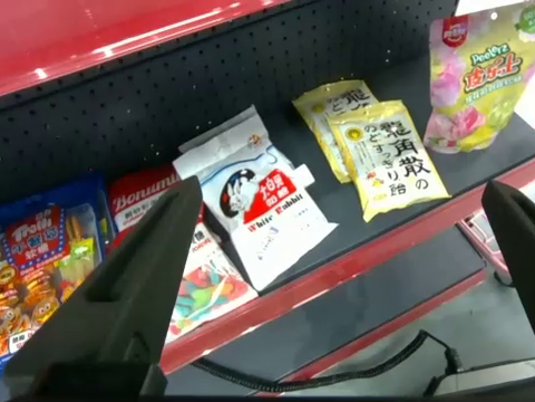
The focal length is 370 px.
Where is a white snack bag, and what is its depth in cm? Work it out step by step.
Position in the image: (264, 208)
Opposite edges: (211, 138), (297, 258)
Apparent span = √((297 − 211)² + (258 − 138)²) = 148 px
Physical span ≈ 20.9 cm
Depth = focal length × physical span / apparent span = 370 × 20.9 / 148 = 52.2 cm
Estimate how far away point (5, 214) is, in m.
0.504
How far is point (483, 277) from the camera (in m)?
0.919
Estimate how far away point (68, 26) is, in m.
0.126
